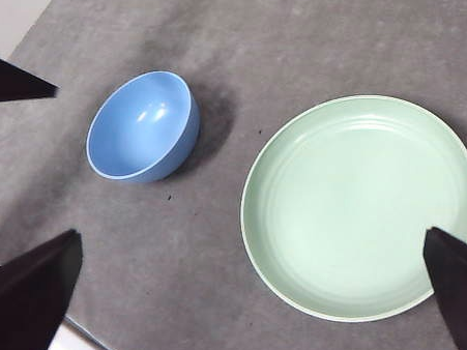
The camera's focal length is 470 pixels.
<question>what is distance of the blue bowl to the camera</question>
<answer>Roughly 56.3 centimeters.</answer>
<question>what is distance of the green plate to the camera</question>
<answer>Roughly 42.0 centimeters.</answer>
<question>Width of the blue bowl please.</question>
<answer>Roughly 13.2 centimeters.</answer>
